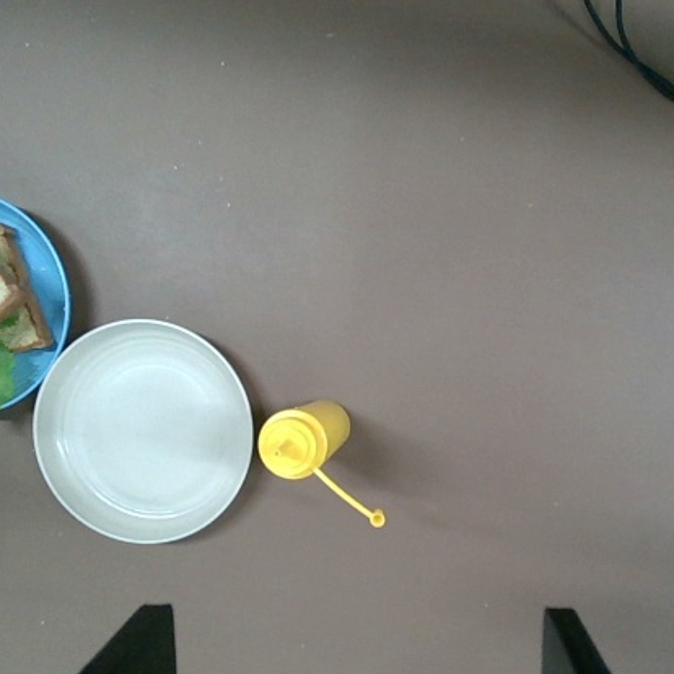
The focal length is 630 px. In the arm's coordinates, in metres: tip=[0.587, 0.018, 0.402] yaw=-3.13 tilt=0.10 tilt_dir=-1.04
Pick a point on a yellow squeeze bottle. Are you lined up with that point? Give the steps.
Yellow squeeze bottle: at (298, 438)
Where the gripper would land: (411, 445)
Error right in the image: about -0.071 m
Error up in the image: about 0.022 m
Image right, in the arm's axes = (cos(yaw), sin(yaw)) = (cos(-3.13), sin(-3.13)) = (-1.000, -0.012)
Image up, in the arm's axes = (-sin(yaw), cos(yaw)) = (0.012, -1.000)
Move = error right * image right + error up * image up = -0.071 * (-1.000, -0.012) + 0.022 * (0.012, -1.000) = (0.071, -0.021) m
New position = tip + move = (0.587, 0.018) + (0.071, -0.021) = (0.658, -0.003) m
Distance to move = sqrt(0.071^2 + (-0.021)^2) = 0.074 m
Lined up (within 0.02 m)? 0.074 >= 0.02, so no
